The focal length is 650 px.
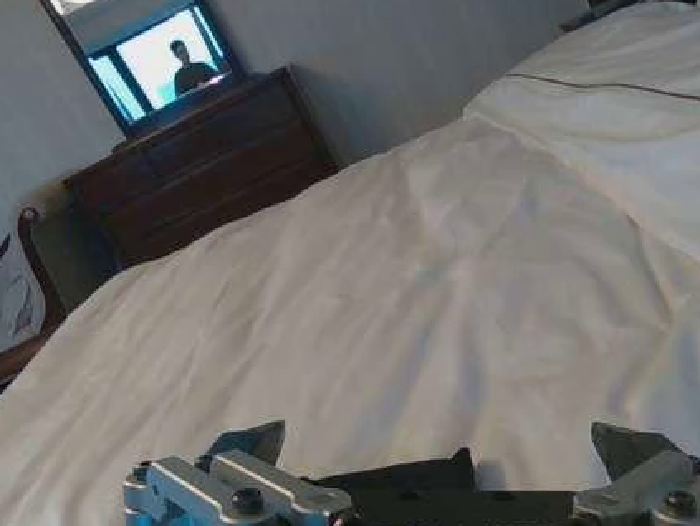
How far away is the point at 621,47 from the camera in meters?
1.041

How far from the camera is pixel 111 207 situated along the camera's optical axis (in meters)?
3.181

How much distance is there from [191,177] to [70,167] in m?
0.873

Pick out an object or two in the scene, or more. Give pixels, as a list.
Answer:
- shirt (393,477)

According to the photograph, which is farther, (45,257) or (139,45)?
(139,45)

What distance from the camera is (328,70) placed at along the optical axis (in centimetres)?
347.9

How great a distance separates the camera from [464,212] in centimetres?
90.8

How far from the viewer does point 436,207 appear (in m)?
0.999

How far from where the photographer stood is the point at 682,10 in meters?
1.146

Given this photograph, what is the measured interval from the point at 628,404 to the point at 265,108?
2794 millimetres

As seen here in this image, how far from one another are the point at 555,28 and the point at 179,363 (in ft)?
10.241

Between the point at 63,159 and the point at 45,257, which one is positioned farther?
the point at 63,159

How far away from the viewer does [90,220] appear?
126.73 inches

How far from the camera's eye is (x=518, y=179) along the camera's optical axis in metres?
0.927

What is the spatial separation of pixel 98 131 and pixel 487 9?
214.1cm

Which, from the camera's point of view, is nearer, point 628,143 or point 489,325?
point 489,325

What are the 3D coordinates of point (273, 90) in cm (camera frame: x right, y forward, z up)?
(-33.9, 302.4, 78.6)

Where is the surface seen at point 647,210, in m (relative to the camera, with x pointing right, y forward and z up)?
(0.335, 0.702, 0.059)
